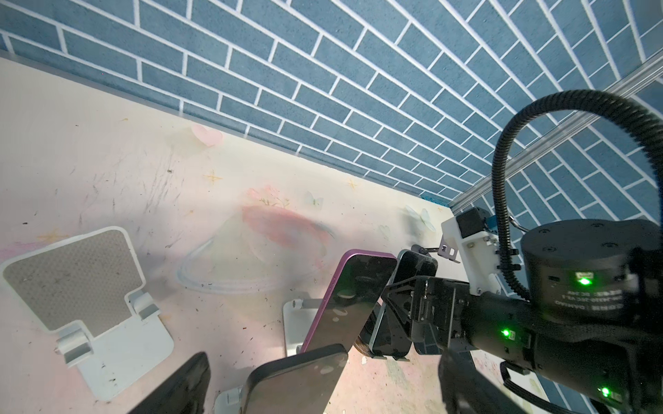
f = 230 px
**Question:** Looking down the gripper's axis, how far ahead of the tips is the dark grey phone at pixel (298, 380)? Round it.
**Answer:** 3 cm

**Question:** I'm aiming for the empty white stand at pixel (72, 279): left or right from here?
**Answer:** Left

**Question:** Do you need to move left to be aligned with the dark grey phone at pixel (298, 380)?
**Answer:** Yep

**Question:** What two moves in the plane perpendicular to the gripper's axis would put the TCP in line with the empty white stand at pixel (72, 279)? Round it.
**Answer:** 18 cm left and 2 cm down

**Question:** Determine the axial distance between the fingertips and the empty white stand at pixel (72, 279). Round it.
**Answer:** 7 cm

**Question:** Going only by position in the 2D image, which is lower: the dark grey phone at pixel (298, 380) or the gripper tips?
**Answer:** The dark grey phone at pixel (298, 380)

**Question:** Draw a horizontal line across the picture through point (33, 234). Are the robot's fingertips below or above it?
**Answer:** Below

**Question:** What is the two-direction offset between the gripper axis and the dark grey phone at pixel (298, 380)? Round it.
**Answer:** 2 cm left and 6 cm down

